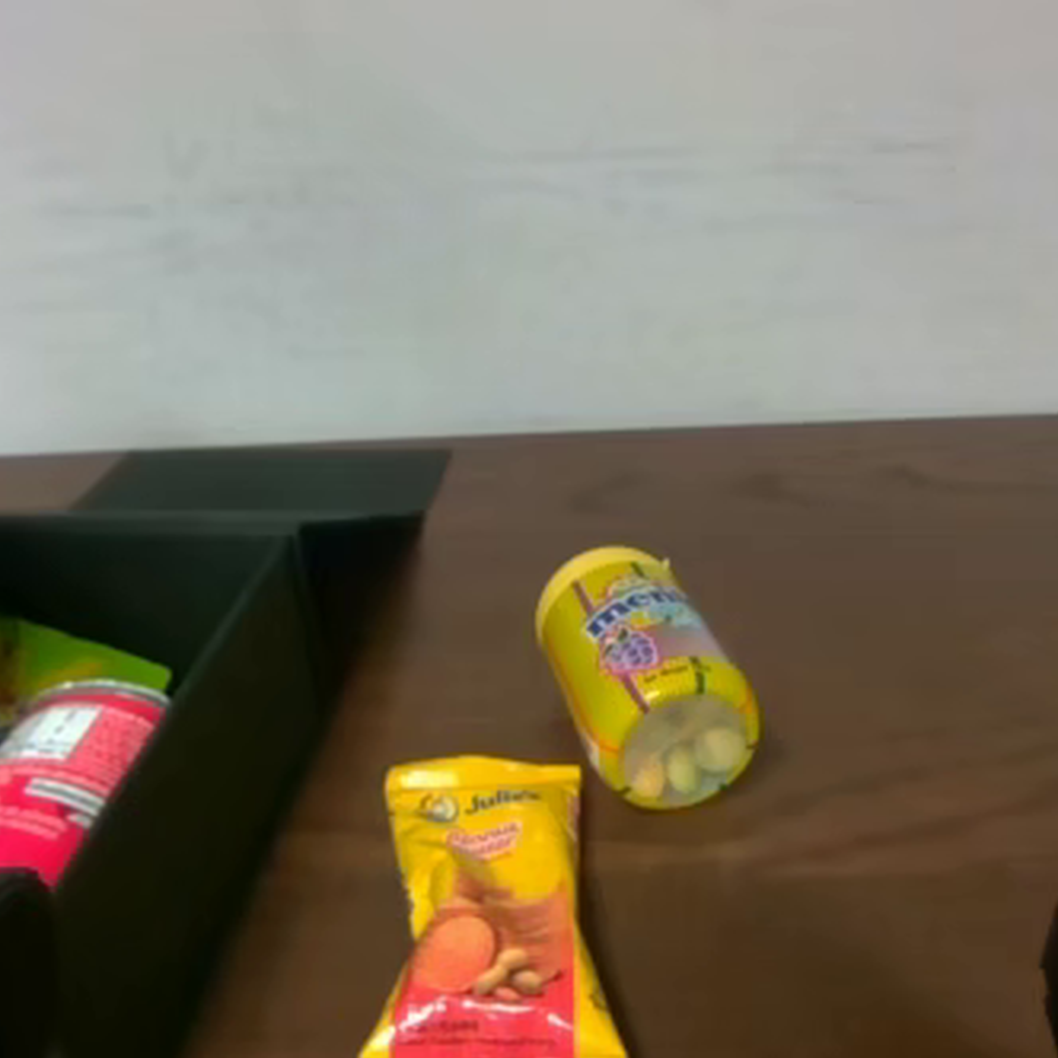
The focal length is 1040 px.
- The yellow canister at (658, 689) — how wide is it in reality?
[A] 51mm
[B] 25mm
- [A] 51mm
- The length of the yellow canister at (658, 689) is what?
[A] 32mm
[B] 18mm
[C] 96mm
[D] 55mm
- [C] 96mm
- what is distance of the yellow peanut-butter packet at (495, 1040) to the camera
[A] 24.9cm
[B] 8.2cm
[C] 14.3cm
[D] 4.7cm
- [A] 24.9cm
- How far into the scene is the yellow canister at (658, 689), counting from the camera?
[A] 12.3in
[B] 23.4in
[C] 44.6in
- [A] 12.3in
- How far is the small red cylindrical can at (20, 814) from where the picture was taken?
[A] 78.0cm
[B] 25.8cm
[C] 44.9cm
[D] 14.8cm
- [B] 25.8cm
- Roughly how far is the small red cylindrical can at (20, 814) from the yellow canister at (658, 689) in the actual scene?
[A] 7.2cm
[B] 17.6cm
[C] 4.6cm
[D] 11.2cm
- [B] 17.6cm
